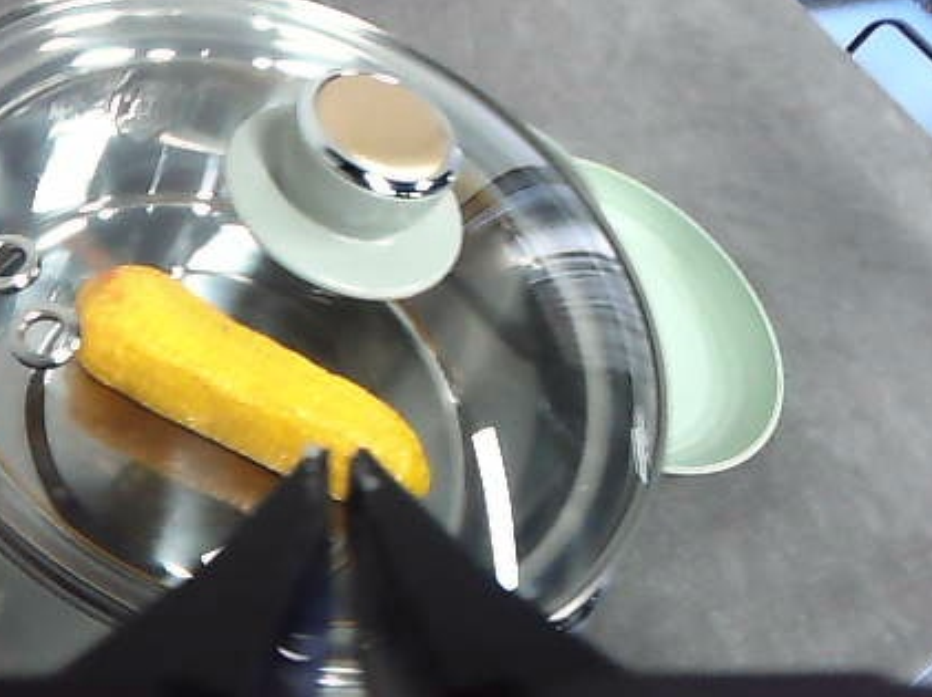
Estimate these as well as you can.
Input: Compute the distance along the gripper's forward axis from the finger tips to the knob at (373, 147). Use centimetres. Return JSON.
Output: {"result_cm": 14.2}
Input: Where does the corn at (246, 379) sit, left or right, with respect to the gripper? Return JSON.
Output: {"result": "left"}
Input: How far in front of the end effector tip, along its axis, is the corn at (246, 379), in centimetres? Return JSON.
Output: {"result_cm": 19.0}
